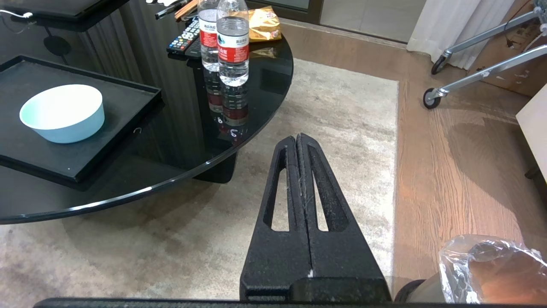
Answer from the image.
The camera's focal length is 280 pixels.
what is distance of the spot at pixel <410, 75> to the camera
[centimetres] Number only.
153.2
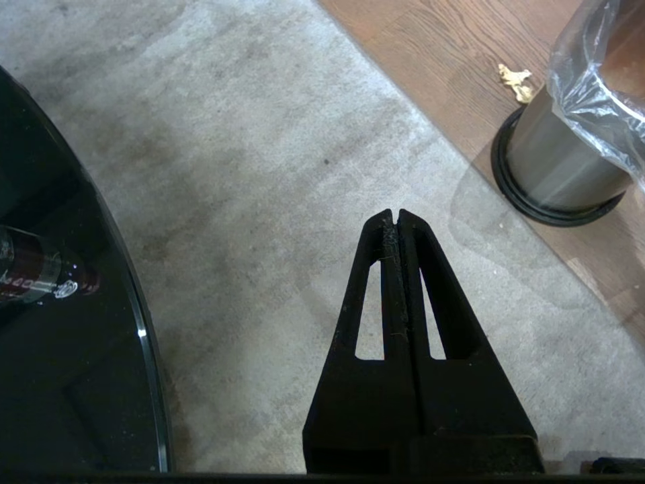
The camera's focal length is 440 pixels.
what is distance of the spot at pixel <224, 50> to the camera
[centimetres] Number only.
85.9
